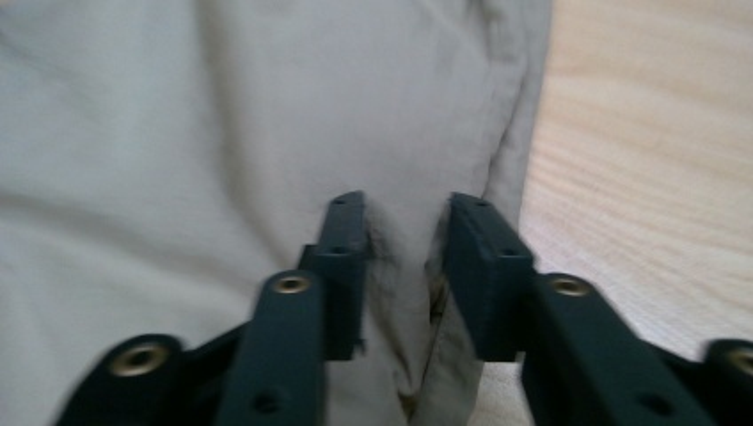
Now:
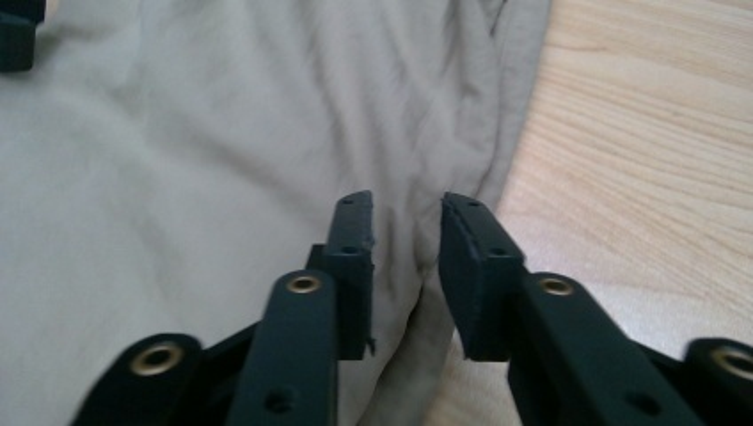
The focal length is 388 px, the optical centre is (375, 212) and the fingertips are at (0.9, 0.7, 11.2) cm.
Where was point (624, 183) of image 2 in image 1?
[607, 224]
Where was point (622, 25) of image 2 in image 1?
[602, 42]
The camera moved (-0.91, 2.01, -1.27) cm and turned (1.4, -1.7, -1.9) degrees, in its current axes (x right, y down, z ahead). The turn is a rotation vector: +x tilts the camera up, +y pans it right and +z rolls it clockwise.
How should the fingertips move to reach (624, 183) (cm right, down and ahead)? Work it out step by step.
Same point in image 1: (607, 224)
Lens distortion: small
Corrected for the turn = (607, 224) rotated by (-1.4, 1.7, 1.9) degrees = (623, 242)
Shift in y = 242 - 183 = 59 px
Pixels from centre = 242 - 212 = 30 px
Depth = (focal length * move down - pixels from centre * move ahead) / shift = (388 * 2.01 - 30 * (-1.27)) / 59 = (779.88 - (-38.1)) / 59 = 817.98 / 59 = 13.9 cm
Right of the camera = (x - centre x) * depth / focal length = (624 - 375) * 13.9 / 388 = 8.9 cm
Down from the camera = (y - centre y) * depth / focal length = (183 - 212) * 13.9 / 388 = -1.0 cm
Offset = (right, down, depth) - fingertips = (8.9, -1.0, 13.9) - (0.9, 0.7, 11.2) = (8.0, -1.7, 2.7) cm
Between the fingers? no
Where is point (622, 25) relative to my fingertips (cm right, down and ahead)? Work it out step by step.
Same point in image 1: (602, 42)
Lens distortion: small
Corrected for the turn = (602, 42) rotated by (-1.4, 1.7, 1.9) degrees = (621, 58)
Shift in y = 58 - 25 = 33 px
Pixels from centre = 58 - 212 = -154 px
Depth = (focal length * move down - pixels from centre * move ahead) / shift = (388 * 2.01 - (-154) * (-1.27)) / 33 = (779.88 - 195.58) / 33 = 584.3 / 33 = 17.7 cm
Right of the camera: about 11.4 cm
Down from the camera: about -8.7 cm
Offset = (right, down, depth) - fingertips = (11.4, -8.7, 17.7) - (0.9, 0.7, 11.2) = (10.5, -9.4, 6.5) cm
Between the fingers? no
